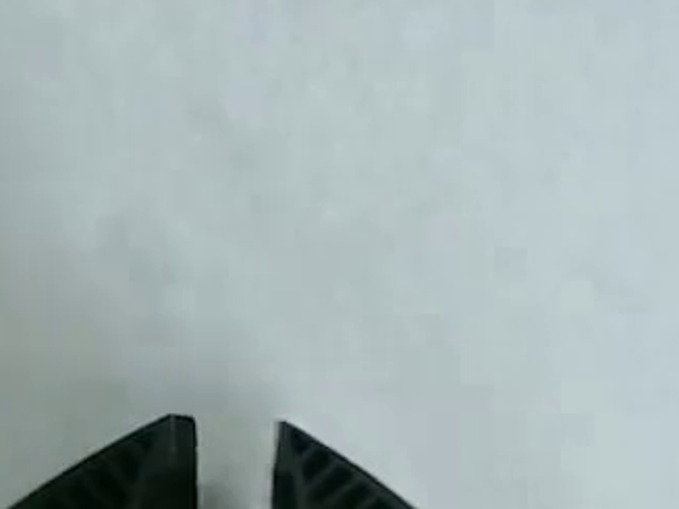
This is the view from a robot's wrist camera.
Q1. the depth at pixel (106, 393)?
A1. 159 mm, roughly.

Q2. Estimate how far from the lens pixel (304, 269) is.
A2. I'd say 170 mm.

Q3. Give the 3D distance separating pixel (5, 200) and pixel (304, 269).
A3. Straight line: 55 mm.

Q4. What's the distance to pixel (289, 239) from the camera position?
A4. Estimated at 170 mm.

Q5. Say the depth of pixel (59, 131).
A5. It's roughly 166 mm from the lens.

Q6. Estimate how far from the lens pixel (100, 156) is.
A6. Somewhere near 166 mm.

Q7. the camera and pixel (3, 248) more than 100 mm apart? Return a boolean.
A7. true

